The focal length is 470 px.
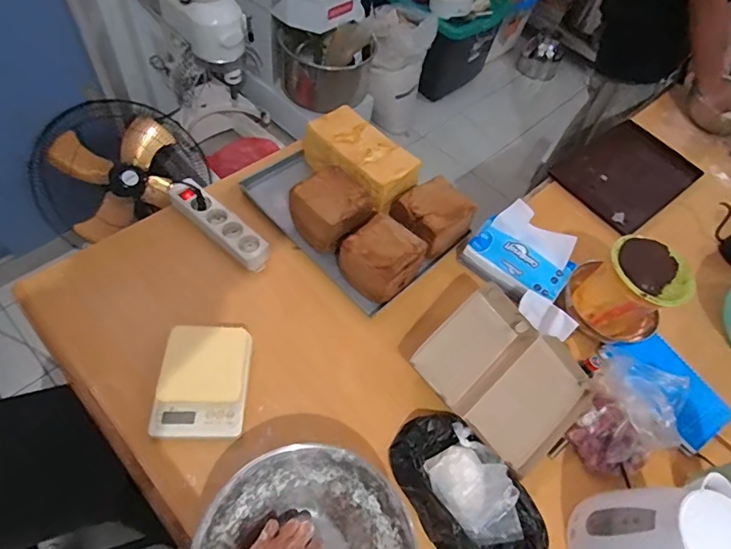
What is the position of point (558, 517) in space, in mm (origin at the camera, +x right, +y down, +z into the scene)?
(281, 353, 679)

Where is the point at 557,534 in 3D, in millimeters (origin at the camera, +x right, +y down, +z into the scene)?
(273, 369, 662)

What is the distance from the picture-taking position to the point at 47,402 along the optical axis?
3.032ft

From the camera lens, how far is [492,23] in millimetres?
2064

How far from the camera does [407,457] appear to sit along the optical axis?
0.684 metres

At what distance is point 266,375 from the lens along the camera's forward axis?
86.0cm

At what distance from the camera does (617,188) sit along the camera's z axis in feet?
3.562

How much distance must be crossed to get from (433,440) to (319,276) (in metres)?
0.345

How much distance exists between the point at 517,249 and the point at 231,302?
0.522 metres

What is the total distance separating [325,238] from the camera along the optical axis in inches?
33.22

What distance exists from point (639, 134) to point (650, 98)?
27.2cm

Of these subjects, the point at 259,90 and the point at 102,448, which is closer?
the point at 102,448

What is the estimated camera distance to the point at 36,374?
1370 mm

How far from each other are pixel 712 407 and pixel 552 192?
51.6 centimetres

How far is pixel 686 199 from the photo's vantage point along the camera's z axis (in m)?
1.086

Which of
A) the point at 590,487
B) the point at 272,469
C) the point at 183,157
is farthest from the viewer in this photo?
the point at 183,157

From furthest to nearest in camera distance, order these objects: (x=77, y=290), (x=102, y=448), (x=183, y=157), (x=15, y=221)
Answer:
(x=183, y=157) → (x=15, y=221) → (x=102, y=448) → (x=77, y=290)

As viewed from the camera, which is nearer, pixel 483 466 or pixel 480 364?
pixel 483 466

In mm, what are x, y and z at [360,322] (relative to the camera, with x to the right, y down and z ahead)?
(-10, 88, 852)

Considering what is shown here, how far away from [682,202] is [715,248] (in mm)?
130

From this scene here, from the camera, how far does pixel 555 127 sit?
7.050ft

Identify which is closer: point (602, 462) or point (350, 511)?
point (350, 511)

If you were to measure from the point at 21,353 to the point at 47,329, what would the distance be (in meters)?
0.815
